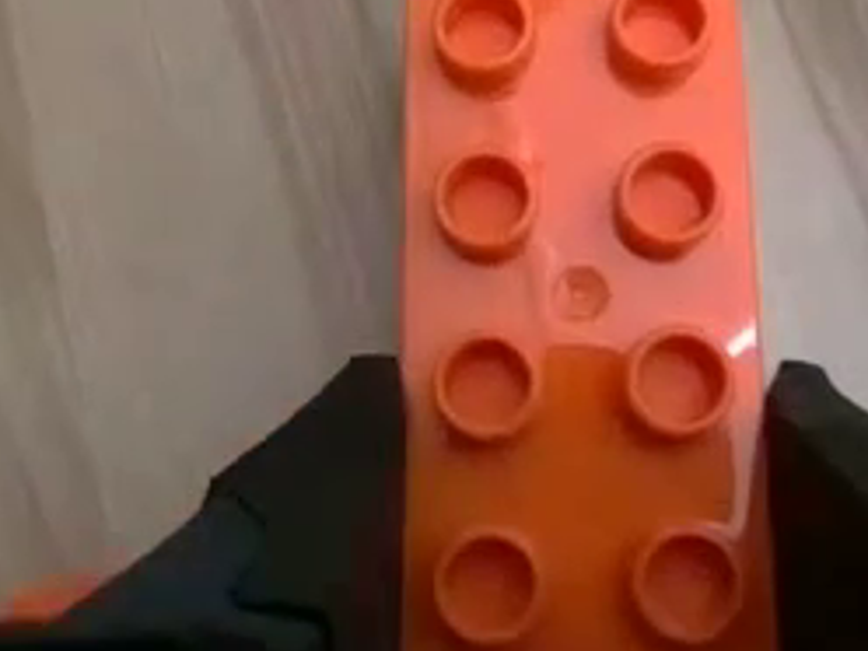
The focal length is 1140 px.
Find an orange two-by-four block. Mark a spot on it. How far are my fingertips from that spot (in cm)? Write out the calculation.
Where the fingertips would meet: at (604, 404), depth ≈ 10.9 cm
Orange two-by-four block: at (586, 516), depth ≈ 9.2 cm
Forward = object depth - fingertip depth = 9.2 - 10.9 = -1.7 cm
Right of the fingertips ≈ -0.3 cm
Down from the fingertips ≈ 0.6 cm
Straight-line distance = √(forward² + right² + down²) = √((-1.7)² + (-0.3)² + 0.6²) = 1.8 cm
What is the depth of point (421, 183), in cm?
10.0
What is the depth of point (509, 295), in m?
0.097
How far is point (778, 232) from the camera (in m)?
0.118
